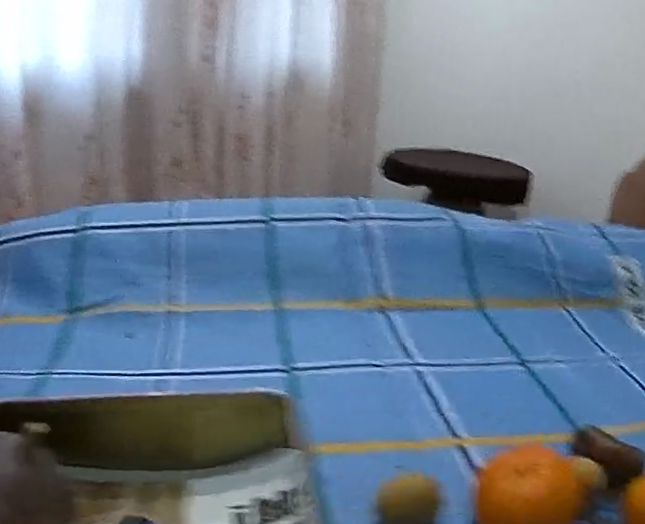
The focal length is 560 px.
The surface at <441, 83> from the surface at <613, 469>, distance, in centimeters? Use a full sentence.
=> The segment joining the surface at <441, 83> and the surface at <613, 469> has a length of 249.2 cm.
The surface at <151, 490> from the surface at <7, 357>, distance, in centimeters? Use a full sentence.
=> The segment joining the surface at <151, 490> and the surface at <7, 357> has a length of 17.8 cm.
The surface at <557, 190> from the surface at <132, 176>, distance, in centimeters? Use a full sentence.
=> The segment joining the surface at <557, 190> and the surface at <132, 176> has a length of 188.0 cm.
Quick one: depth of the surface at <264, 327>, in centimeters? Tell me briefly.
=> The depth of the surface at <264, 327> is 37.9 cm.
Give me the range from the camera to the surface at <613, 469>. Give it in centimeters. Use a full sentence.
=> The camera is separated from the surface at <613, 469> by 22.3 cm.
So how much further back is the surface at <132, 176> than the surface at <7, 357>, then, in centimeters? Use a full sentence.
=> The range offset of the surface at <132, 176> beyond the surface at <7, 357> is 106.3 cm.
